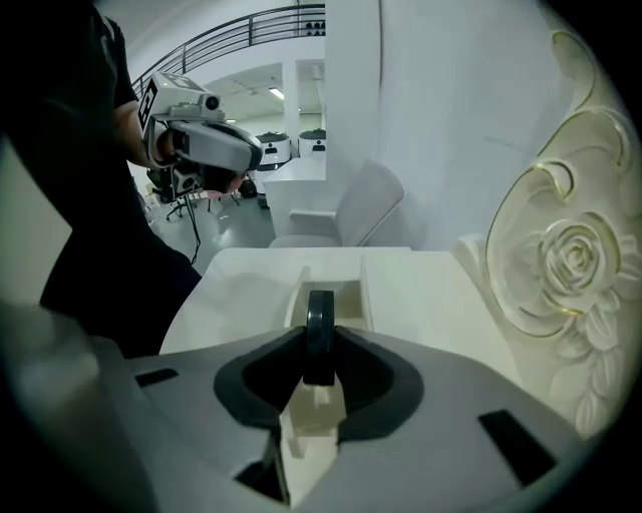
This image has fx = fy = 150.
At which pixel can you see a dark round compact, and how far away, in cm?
(320, 333), 10.3 centimetres

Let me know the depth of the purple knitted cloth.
Not in this picture.

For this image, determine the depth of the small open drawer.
Approximately 19.1 centimetres.

